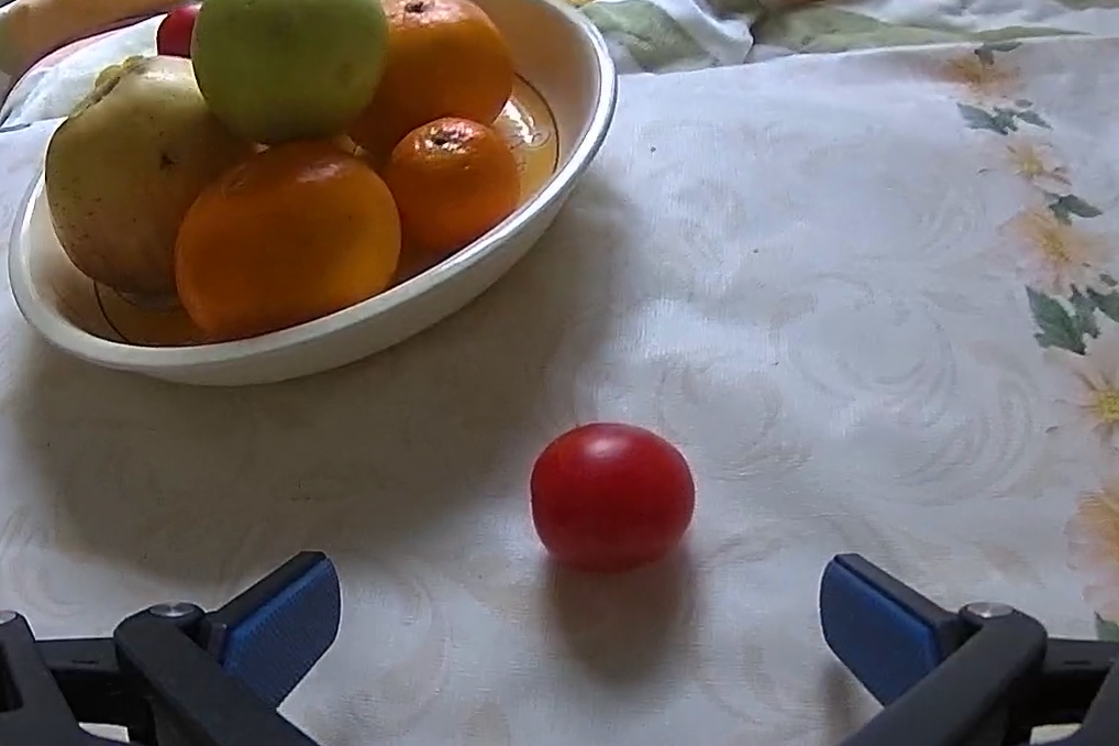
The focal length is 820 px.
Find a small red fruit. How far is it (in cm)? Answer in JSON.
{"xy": [615, 493], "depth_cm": 15.3}
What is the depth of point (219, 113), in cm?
19.0
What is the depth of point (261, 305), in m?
0.18
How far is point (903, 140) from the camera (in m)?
0.24
